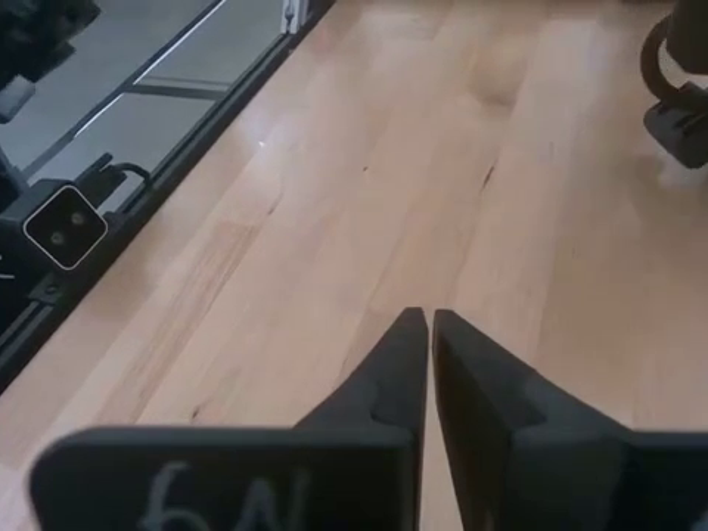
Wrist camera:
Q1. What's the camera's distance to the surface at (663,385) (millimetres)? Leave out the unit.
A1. 213

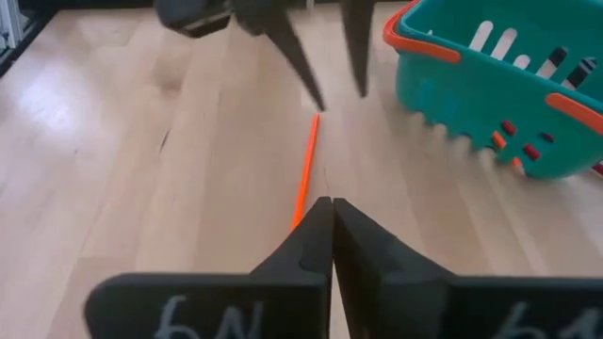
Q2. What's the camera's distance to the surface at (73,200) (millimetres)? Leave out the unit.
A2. 279

